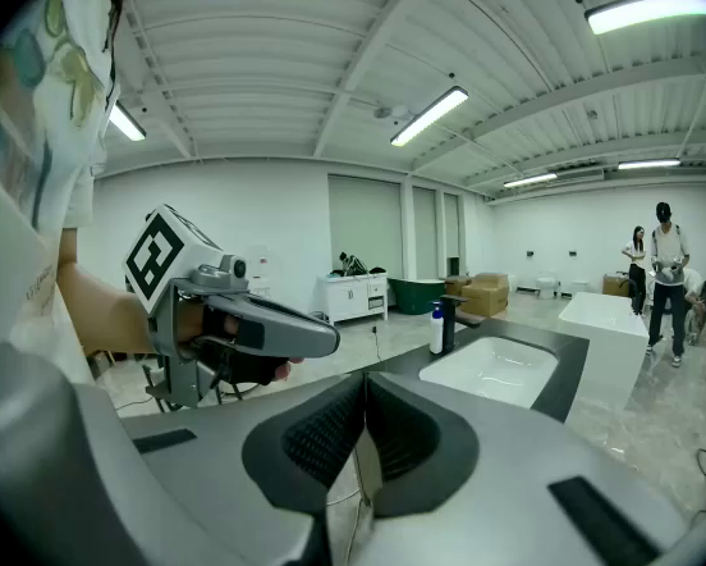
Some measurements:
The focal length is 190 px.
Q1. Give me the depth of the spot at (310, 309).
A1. around 305.0 centimetres

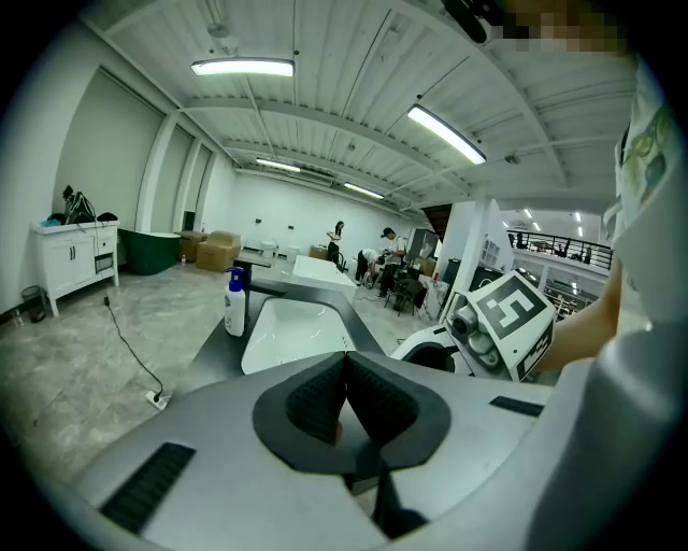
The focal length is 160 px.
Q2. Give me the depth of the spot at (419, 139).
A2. around 202.3 centimetres

